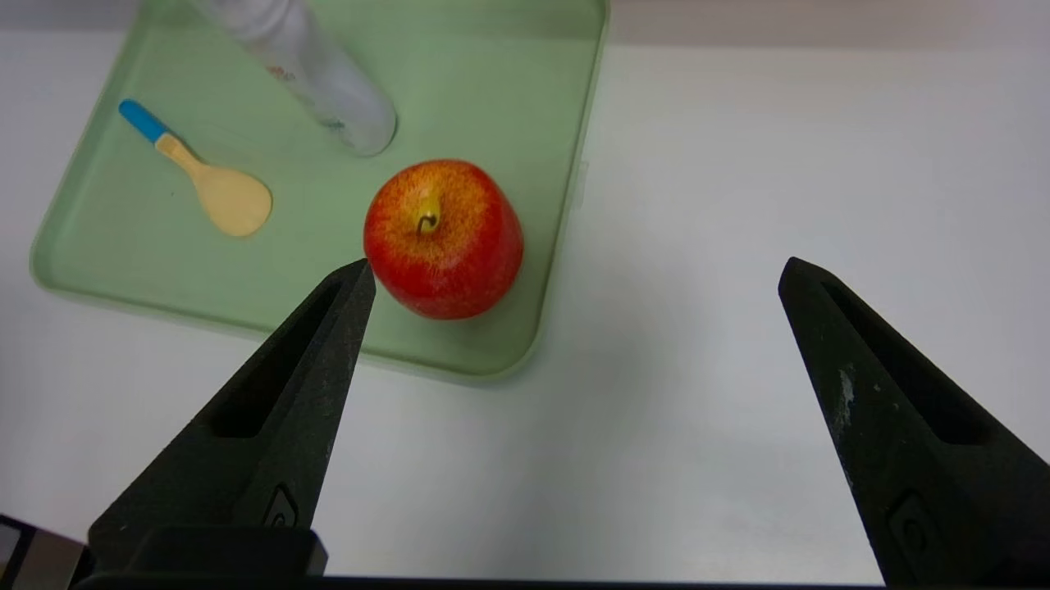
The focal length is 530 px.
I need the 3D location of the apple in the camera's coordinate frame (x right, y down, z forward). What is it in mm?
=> (-40, -33, 246)
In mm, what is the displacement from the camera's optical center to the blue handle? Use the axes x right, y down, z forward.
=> (-284, -130, 388)
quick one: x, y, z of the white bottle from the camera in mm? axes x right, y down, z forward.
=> (-118, -125, 242)
